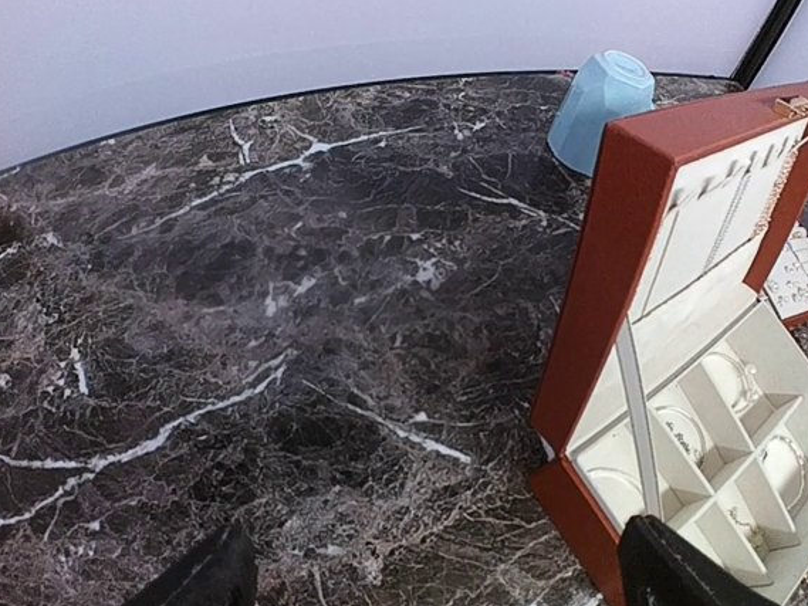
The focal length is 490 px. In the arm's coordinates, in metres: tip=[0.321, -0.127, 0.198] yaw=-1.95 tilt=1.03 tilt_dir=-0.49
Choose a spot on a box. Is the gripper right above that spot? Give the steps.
Box: pixel (685, 412)
Spot straight below the gripper: (381, 574)
Offset right in the picture ≈ 0.219 m
Offset up in the picture ≈ 0.100 m
Picture right, in the arm's axes = (cos(yaw), sin(yaw)) = (cos(-1.95), sin(-1.95)) = (-0.370, -0.929)
Picture up, in the arm's axes = (-sin(yaw), cos(yaw)) = (0.929, -0.370)
Move = offset right × picture right + offset up × picture up = 0.219 × (-0.370, -0.929) + 0.100 × (0.929, -0.370) = (0.012, -0.240) m
New position = tip + move = (0.321, -0.127) + (0.012, -0.240) = (0.333, -0.367) m
Distance to move = √(0.012² + (-0.240)²) = 0.240 m
Lined up (within 0.02 m)? 0.240 ≥ 0.02, so no
